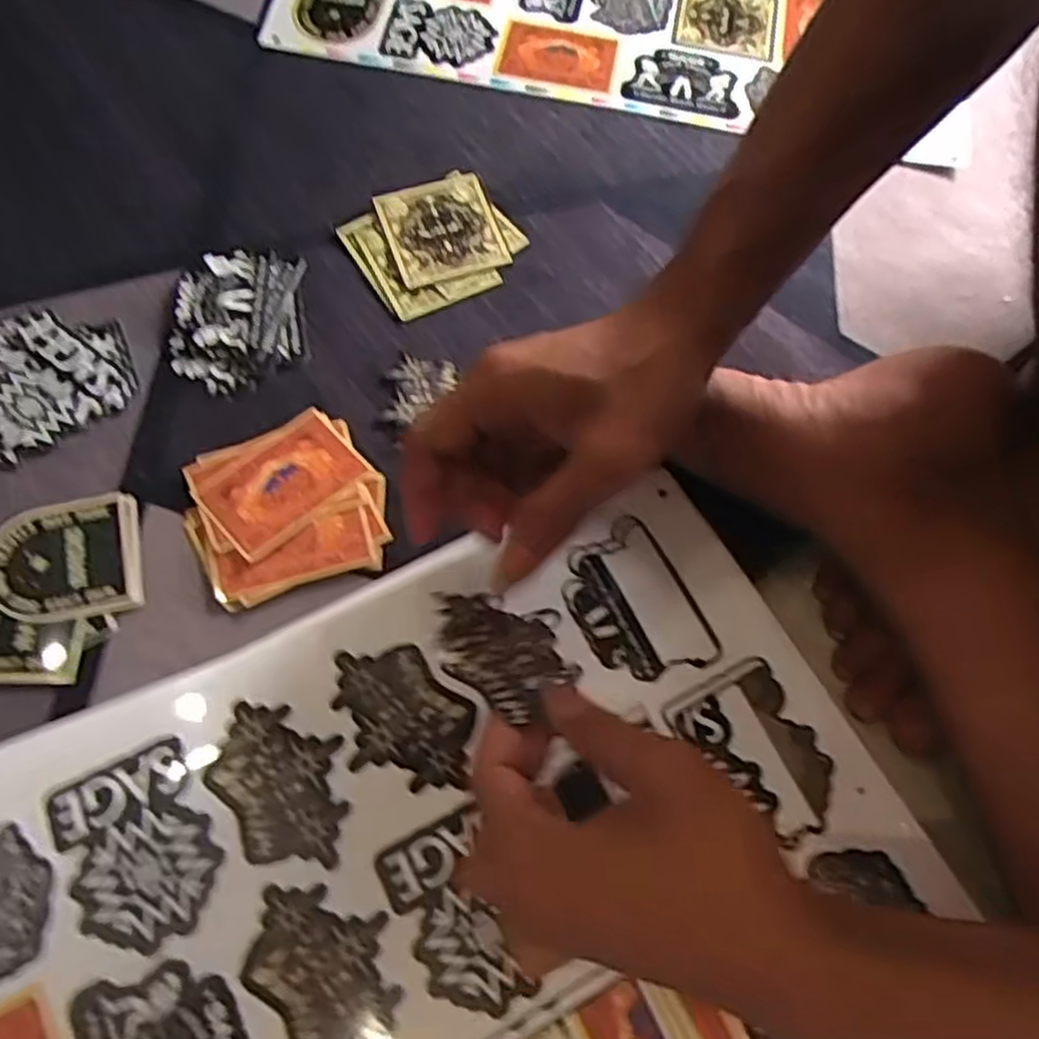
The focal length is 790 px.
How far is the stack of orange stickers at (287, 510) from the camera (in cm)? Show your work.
Endpoints: (195, 553), (383, 475)
Physical size ~ 10.7 cm
Apparent size = sqrt((383 - 195)**2 + (553 - 475)**2) = 204 px
Depth = focal length * physical size / apparent size = 790 * 10.7 / 204 = 41.4 cm
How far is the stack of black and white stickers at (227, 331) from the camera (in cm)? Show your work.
Endpoints: (234, 249), (234, 394)
Physical size ~ 8.4 cm
Apparent size = 394 - 249 = 145 px
Depth = focal length * physical size / apparent size = 790 * 8.4 / 145 = 45.8 cm
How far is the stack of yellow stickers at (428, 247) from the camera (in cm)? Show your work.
Endpoints: (369, 286), (490, 200)
Physical size ~ 9.1 cm
Apparent size = sqrt((490 - 369)**2 + (286 - 200)**2) = 148 px
Depth = focal length * physical size / apparent size = 790 * 9.1 / 148 = 48.6 cm
